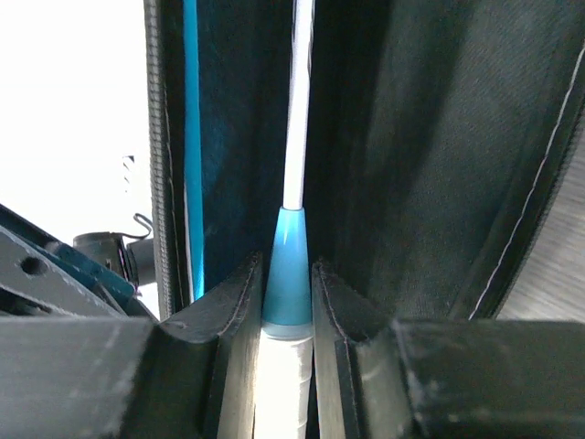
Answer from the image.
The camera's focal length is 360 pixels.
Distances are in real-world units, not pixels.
Point (x=565, y=61) and point (x=78, y=285) sit about 19.9 cm from each other.
The depth at point (x=565, y=61) is 12.0 cm.
Point (x=487, y=169) lies at roughly 14.3 cm from the camera.
Comparing point (x=283, y=399) with point (x=90, y=137), the object at greater depth is point (x=90, y=137).
